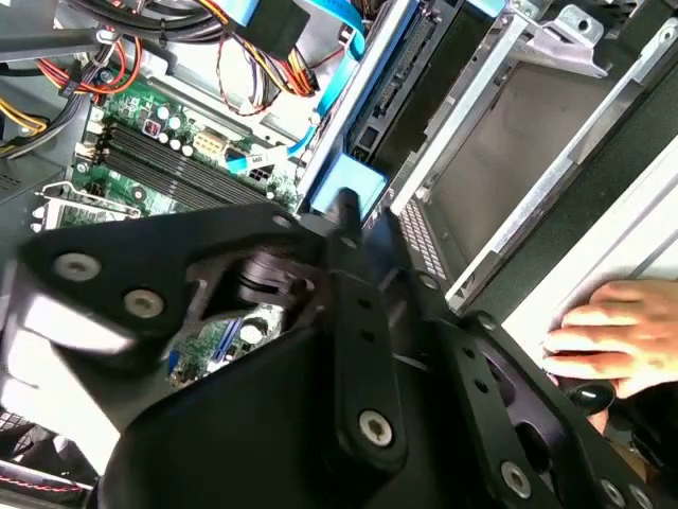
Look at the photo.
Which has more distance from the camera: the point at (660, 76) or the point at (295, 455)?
the point at (660, 76)
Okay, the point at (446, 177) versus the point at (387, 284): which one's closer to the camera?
the point at (387, 284)
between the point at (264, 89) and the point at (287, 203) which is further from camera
the point at (287, 203)
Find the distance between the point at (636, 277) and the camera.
14.7 inches
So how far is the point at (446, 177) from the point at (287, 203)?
4.8 inches
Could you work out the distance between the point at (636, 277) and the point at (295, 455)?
16.3 inches
